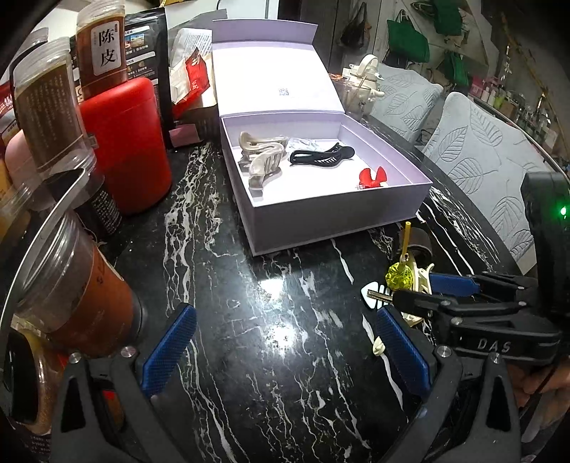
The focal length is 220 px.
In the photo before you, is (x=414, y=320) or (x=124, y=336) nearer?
(x=124, y=336)

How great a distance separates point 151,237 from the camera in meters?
0.205

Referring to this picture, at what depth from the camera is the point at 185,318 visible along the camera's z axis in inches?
3.76

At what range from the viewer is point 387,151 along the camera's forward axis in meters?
0.277

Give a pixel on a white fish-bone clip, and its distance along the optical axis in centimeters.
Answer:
[376,296], 17.6 centimeters

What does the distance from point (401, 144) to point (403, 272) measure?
41.1cm

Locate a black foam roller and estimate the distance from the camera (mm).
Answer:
(420, 244), 175 mm

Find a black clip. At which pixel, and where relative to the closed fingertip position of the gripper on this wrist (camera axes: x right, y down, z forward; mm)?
(321,155), offset (54, -158, 165)

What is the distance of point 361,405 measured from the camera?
0.398 feet

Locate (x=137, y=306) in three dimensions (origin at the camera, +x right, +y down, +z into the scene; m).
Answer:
(-0.124, 0.056, 0.150)

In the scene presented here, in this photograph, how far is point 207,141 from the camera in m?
0.349

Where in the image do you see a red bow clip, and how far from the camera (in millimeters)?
[366, 177], 243 millimeters

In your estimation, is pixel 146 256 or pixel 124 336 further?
pixel 146 256

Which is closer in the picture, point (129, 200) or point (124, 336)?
point (124, 336)

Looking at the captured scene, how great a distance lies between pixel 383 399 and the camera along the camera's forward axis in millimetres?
123

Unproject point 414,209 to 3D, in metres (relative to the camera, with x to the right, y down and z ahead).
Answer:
(0.167, -0.040, 0.242)

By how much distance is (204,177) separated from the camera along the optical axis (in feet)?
0.910

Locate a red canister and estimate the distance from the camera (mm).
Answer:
(125, 142), 161 mm

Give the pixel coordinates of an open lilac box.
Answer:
(321, 217)

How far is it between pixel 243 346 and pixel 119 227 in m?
0.171

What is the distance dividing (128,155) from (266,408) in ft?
0.850

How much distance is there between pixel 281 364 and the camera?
14.2 cm

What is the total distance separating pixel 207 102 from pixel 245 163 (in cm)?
14.5
